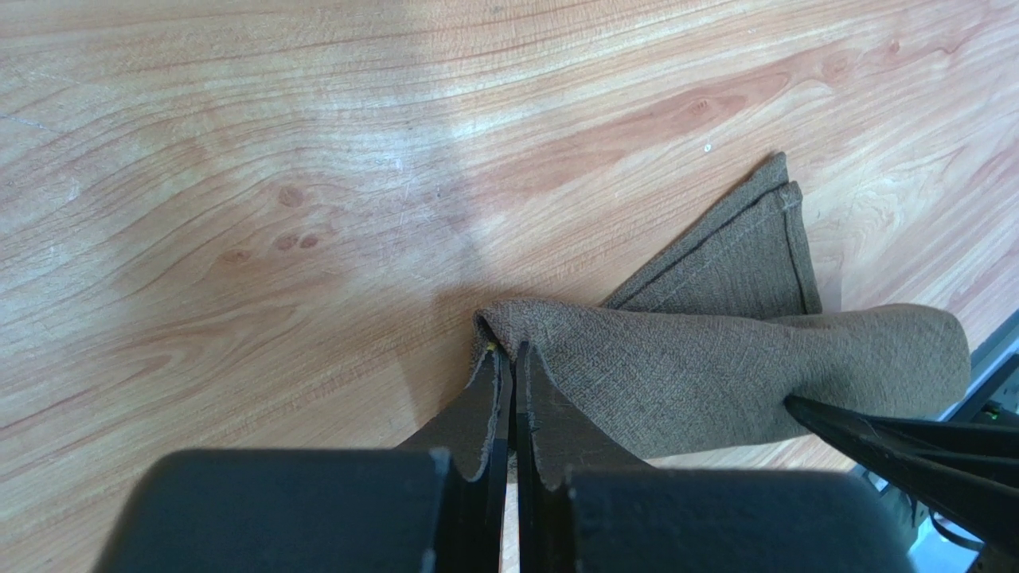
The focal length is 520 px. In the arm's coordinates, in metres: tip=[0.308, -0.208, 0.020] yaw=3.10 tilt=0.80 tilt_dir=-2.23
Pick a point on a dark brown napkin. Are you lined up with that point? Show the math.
Dark brown napkin: at (717, 359)
Going straight down, the gripper lands at: (490, 342)
Offset right in the image ≈ 0.079 m
Offset up in the image ≈ -0.013 m
Image right, in the arm's axes = (cos(yaw), sin(yaw)) = (cos(3.10), sin(3.10)) = (-0.999, 0.042)
Image up, in the arm's axes = (-sin(yaw), cos(yaw)) = (-0.042, -0.999)
Move = offset right × image right + offset up × image up = 0.079 × (-0.999, 0.042) + (-0.013) × (-0.042, -0.999) = (-0.078, 0.016) m
New position = tip + move = (0.308, -0.208) + (-0.078, 0.016) = (0.230, -0.192) m
Distance to move = √((-0.078)² + 0.016²) = 0.080 m
Lined up (within 0.02 m)? 0.080 ≥ 0.02, so no
